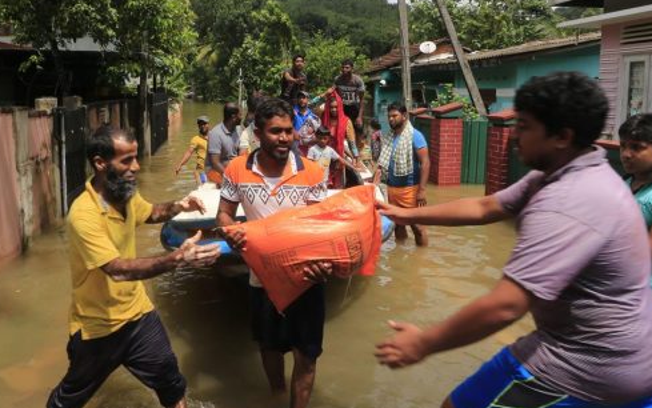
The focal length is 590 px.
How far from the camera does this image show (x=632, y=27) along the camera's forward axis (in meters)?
9.64

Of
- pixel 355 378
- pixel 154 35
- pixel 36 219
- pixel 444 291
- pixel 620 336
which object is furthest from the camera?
pixel 154 35

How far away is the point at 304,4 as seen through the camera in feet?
249

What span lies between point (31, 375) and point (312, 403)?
6.52ft

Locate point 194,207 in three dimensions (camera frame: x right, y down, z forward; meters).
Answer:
(-0.73, 0.02, 3.24)

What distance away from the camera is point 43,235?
291 inches

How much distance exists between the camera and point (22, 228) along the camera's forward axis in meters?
6.65

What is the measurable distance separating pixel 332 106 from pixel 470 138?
15.8 ft

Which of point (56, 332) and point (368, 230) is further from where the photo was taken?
point (56, 332)

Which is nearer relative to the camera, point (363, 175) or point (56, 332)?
point (56, 332)

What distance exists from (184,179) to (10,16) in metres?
4.77

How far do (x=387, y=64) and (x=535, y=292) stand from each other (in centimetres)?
2308

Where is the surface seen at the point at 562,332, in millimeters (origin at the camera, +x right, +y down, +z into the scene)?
(767, 416, 1970)

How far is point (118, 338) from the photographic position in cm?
294

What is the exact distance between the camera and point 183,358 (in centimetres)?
450

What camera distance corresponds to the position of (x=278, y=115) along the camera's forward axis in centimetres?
310

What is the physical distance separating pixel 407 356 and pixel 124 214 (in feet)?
5.62

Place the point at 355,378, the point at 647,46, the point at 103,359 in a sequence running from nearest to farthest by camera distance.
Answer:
1. the point at 103,359
2. the point at 355,378
3. the point at 647,46

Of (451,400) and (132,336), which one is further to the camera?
(132,336)

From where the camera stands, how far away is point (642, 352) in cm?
195

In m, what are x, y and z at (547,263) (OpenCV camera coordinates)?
(0.65, 0.17, 1.76)

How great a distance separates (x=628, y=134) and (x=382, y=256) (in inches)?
167

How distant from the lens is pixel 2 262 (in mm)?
6055
